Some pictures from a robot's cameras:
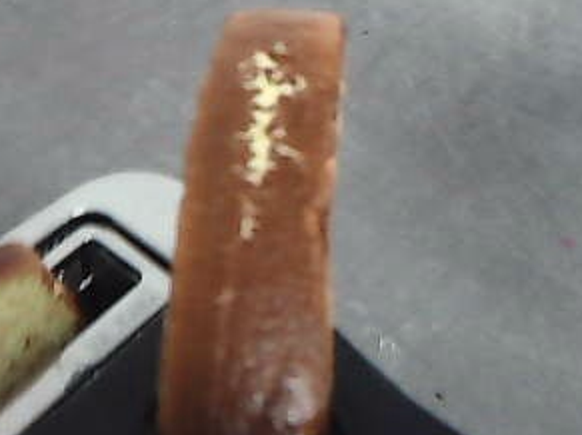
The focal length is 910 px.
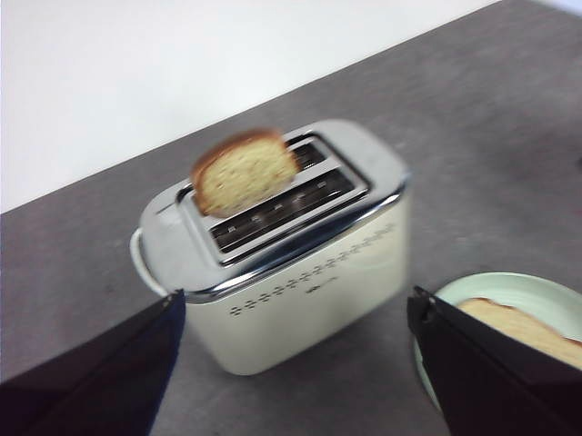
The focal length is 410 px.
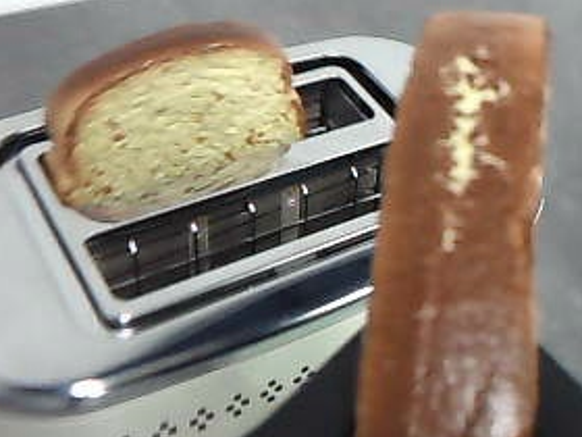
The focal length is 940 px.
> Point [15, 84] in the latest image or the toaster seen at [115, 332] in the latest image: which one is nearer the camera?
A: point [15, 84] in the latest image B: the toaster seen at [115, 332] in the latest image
B
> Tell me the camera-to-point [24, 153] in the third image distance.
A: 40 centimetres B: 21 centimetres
A
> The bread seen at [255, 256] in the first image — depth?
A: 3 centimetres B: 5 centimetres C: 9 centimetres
C
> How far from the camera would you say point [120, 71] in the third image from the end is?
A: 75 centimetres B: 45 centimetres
A
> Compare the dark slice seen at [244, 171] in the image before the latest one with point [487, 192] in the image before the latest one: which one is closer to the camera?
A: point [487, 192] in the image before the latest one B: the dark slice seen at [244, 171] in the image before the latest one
B
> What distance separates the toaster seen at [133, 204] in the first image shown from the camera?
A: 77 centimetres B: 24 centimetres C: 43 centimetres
C
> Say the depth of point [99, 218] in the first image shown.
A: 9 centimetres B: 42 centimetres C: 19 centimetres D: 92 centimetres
B
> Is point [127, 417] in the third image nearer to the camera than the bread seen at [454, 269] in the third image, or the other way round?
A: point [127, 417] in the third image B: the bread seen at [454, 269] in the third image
B
